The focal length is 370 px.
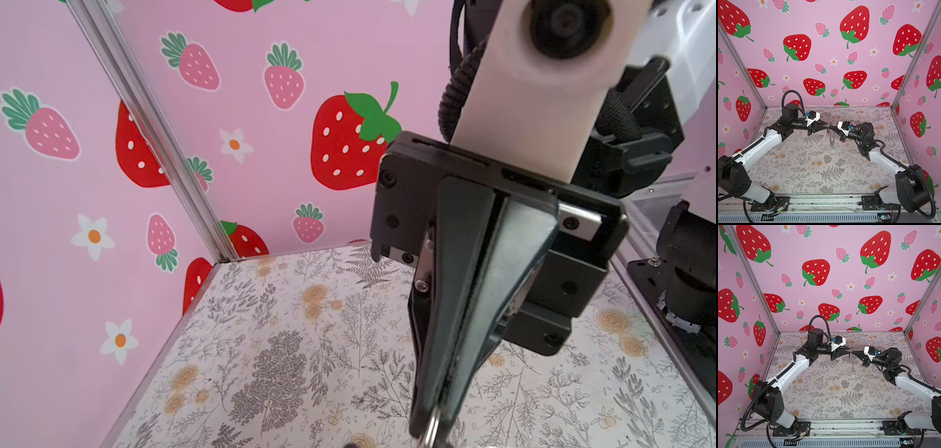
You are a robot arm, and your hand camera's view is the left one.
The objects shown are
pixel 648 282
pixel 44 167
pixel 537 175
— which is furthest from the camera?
pixel 44 167

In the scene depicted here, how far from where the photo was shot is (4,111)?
507 millimetres

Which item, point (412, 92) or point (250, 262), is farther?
point (250, 262)

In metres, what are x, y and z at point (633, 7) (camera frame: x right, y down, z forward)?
(0.069, -0.050, 0.088)

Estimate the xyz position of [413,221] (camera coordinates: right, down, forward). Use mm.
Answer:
(25, -1, 163)

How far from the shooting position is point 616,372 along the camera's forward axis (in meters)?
0.389

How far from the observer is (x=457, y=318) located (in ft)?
0.353

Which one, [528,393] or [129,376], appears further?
[129,376]

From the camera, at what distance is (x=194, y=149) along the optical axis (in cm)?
74.1

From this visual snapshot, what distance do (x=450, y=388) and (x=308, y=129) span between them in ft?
2.078

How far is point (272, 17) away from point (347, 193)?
11.75 inches

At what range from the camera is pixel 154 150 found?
0.722 metres

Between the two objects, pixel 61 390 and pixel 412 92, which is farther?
pixel 412 92

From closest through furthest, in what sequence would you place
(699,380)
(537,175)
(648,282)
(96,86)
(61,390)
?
(537,175), (699,380), (648,282), (61,390), (96,86)

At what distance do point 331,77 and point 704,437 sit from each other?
2.139 ft

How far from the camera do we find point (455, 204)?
0.429 feet

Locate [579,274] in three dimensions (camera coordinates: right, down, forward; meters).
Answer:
(0.093, 0.020, 0.144)

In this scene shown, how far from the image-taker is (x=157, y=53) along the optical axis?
65.9 cm

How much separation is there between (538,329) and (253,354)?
0.495 m

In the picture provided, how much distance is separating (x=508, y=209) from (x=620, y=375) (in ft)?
1.300

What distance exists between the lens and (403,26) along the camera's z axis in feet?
1.904

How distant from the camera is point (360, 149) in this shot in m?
0.694

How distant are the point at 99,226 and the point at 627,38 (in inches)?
26.65
